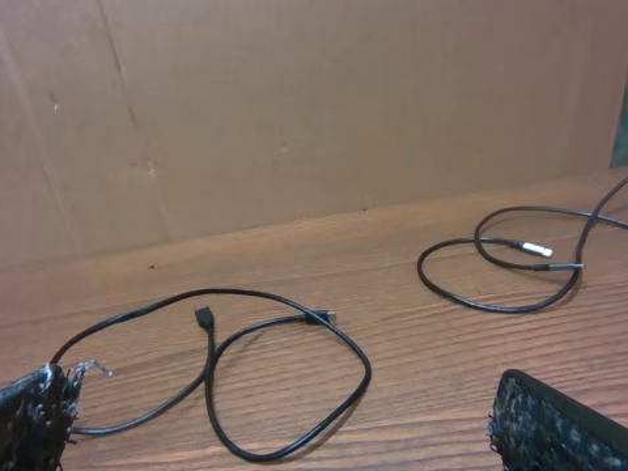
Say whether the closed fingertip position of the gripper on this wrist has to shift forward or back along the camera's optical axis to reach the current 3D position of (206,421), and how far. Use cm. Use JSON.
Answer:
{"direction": "forward", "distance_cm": 22.6}

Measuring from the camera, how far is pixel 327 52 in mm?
548

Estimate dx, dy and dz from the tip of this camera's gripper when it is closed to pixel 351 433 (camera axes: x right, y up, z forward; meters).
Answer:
(0.031, -0.103, 0.202)

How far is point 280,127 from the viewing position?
0.58 meters

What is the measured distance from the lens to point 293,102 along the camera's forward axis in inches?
22.46

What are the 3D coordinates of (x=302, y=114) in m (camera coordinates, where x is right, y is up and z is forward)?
(-0.016, 0.165, 0.578)

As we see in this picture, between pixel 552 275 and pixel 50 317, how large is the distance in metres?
0.56

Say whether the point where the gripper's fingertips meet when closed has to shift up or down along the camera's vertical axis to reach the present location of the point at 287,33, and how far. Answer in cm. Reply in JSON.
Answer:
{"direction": "up", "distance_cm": 29.1}

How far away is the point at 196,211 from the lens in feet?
2.04

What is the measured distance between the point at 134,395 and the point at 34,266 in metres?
0.40

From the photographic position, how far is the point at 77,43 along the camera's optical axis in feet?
1.70

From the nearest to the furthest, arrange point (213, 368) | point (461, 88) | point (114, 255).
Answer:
point (213, 368) < point (461, 88) < point (114, 255)

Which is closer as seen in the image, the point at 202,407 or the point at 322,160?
the point at 202,407

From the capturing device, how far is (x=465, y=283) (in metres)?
0.44

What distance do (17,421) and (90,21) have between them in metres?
0.58

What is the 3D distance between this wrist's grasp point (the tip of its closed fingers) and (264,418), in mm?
248

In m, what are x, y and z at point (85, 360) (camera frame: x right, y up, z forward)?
(-0.226, -0.124, 0.407)

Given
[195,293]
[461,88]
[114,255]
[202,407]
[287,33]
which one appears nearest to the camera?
[202,407]

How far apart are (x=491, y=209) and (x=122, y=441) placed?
1.643ft

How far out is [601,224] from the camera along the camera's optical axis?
0.51 m

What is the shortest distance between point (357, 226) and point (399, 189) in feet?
0.32

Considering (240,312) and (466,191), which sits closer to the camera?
(240,312)

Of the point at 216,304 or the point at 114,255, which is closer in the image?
the point at 216,304

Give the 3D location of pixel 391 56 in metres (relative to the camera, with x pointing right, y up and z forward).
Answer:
(0.101, 0.233, 0.556)

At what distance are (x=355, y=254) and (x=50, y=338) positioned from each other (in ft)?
1.18

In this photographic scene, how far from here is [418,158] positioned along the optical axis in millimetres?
616

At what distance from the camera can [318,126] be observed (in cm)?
58.6
